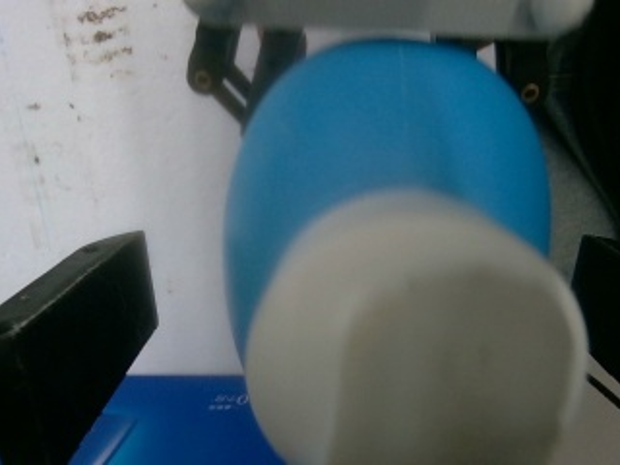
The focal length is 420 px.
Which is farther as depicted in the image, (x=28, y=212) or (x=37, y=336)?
(x=28, y=212)

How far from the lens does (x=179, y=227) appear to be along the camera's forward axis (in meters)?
0.271

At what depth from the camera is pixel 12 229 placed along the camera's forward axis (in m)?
0.275

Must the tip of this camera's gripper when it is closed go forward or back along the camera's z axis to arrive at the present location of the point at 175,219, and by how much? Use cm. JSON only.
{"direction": "forward", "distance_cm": 15.6}

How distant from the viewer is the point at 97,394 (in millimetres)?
75

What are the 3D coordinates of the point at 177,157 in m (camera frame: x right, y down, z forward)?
(-0.082, -0.046, 0.260)

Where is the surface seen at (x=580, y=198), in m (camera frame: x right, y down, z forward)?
(0.226, -0.028, 0.346)

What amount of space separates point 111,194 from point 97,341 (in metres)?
0.215

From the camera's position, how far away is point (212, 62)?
12.5cm

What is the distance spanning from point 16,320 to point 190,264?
0.722ft

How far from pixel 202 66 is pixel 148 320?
0.248 ft

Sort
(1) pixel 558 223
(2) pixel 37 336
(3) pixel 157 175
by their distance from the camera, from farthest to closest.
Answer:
1. (1) pixel 558 223
2. (3) pixel 157 175
3. (2) pixel 37 336

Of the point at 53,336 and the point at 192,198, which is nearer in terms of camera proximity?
the point at 53,336

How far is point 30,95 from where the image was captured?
0.833ft

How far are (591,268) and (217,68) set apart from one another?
111 millimetres

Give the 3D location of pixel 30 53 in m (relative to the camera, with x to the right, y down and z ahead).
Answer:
(-0.164, -0.105, 0.248)

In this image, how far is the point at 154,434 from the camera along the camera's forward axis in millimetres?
240

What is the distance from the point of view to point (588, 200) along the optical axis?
1.131ft

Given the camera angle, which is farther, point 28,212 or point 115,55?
point 28,212

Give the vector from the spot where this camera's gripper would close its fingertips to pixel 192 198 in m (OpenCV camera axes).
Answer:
(-0.085, -0.029, 0.152)

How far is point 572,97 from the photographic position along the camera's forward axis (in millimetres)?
336

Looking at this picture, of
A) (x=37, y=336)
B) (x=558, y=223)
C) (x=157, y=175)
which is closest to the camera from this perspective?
(x=37, y=336)

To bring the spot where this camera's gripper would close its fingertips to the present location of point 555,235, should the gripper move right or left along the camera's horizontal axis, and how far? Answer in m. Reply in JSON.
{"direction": "right", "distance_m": 0.197}

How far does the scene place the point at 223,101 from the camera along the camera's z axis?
13.7 centimetres

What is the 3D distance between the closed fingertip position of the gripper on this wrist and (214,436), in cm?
17.6

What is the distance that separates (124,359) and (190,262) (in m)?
0.196
